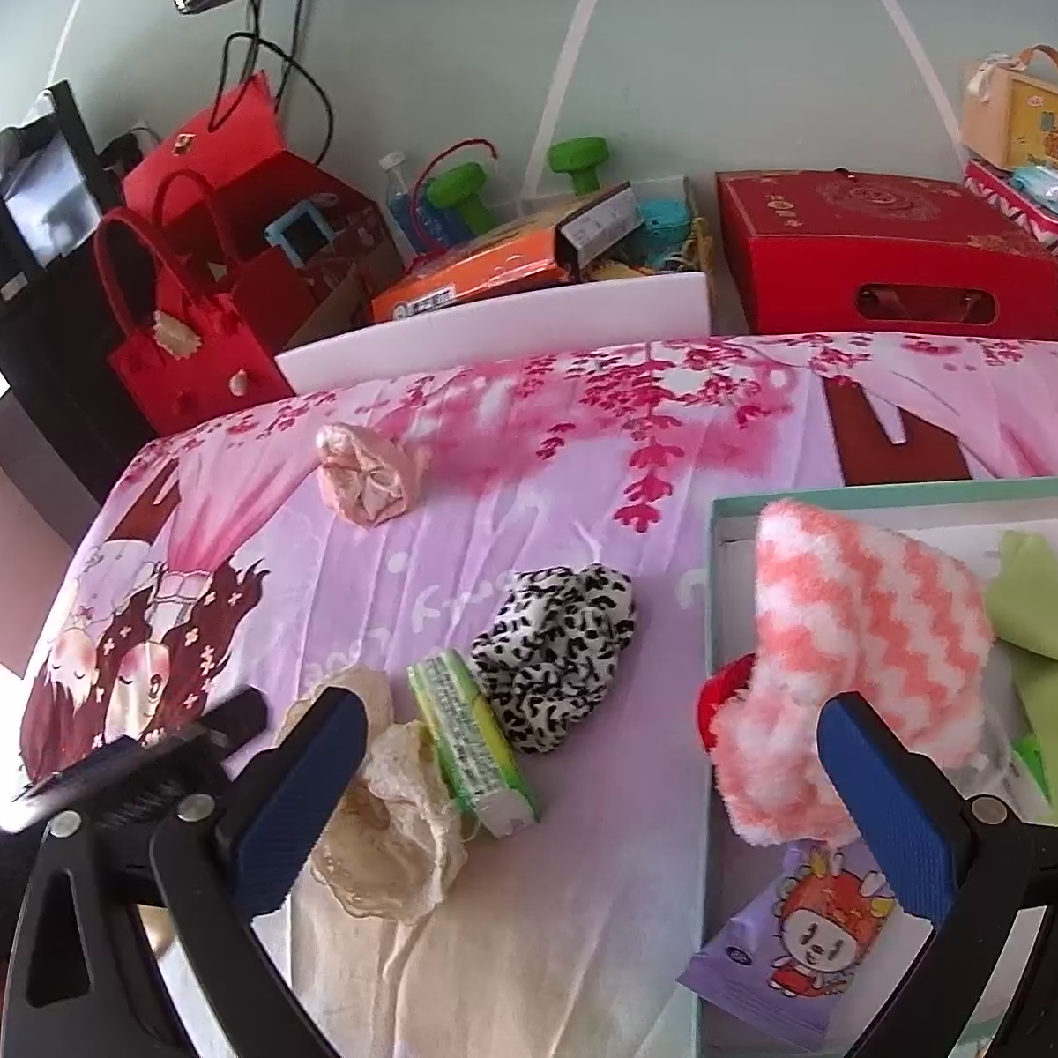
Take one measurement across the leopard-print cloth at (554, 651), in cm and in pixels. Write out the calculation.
Actual size: about 5.3 cm
Edge pixels: (497, 615), (609, 685)
Size in the image = sqrt((609 - 497)^2 + (685 - 615)^2) = 132 px
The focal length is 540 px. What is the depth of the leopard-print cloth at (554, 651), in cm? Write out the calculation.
Depth = focal length * actual size / size in the image = 540 * 5.3 / 132 = 21.7 cm
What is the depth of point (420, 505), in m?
0.320
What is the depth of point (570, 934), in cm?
16.1
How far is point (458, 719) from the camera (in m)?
0.179
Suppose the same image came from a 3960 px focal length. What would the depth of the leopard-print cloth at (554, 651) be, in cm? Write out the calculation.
Depth = focal length * actual size / size in the image = 3960 * 5.3 / 132 = 159.0 cm
